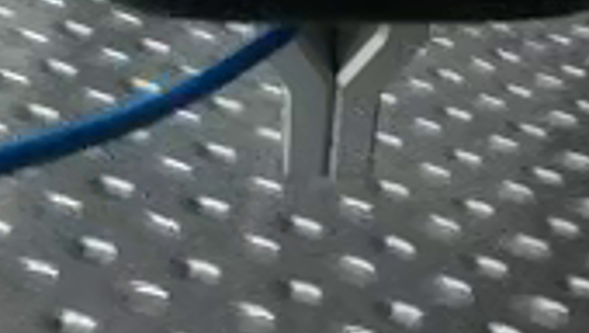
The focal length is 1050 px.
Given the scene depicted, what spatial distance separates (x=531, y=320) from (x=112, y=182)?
8.7 cm

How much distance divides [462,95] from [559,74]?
0.137 feet

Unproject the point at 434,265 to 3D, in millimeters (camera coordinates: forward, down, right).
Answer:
(217, 20, 28)

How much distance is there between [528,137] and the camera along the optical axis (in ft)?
0.888

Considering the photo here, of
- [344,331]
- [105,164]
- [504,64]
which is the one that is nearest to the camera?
[344,331]

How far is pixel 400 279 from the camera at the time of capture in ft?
0.692

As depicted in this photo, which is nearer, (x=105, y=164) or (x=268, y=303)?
(x=268, y=303)

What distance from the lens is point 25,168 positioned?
0.207 meters

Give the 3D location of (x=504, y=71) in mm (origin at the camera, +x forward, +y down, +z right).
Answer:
(299, -27, 59)

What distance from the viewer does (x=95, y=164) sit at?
215 mm

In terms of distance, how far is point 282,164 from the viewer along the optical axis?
0.763 feet

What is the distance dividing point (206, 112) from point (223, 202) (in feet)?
0.108

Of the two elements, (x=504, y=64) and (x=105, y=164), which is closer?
(x=105, y=164)

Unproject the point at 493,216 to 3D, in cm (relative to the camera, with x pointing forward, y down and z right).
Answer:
(23.7, 1.1, 4.4)

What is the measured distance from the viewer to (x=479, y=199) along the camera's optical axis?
242mm

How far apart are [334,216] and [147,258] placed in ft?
0.146

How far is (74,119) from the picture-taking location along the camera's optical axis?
226 millimetres

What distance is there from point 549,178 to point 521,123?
2.4cm

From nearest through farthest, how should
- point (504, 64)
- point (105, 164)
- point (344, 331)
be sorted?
point (344, 331), point (105, 164), point (504, 64)

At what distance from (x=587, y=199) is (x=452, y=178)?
3.4cm

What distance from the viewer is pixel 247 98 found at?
0.251 m

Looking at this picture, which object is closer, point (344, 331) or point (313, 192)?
point (344, 331)

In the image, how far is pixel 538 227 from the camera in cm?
23.8
